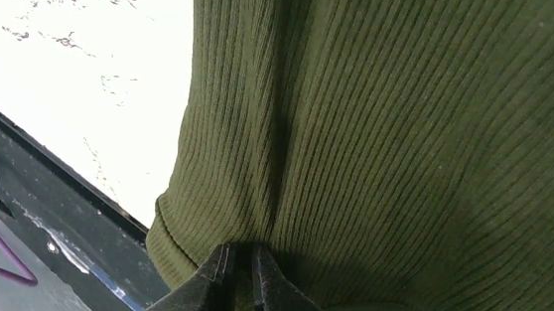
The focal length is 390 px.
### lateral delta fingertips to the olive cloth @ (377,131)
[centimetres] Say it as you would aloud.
right by four centimetres

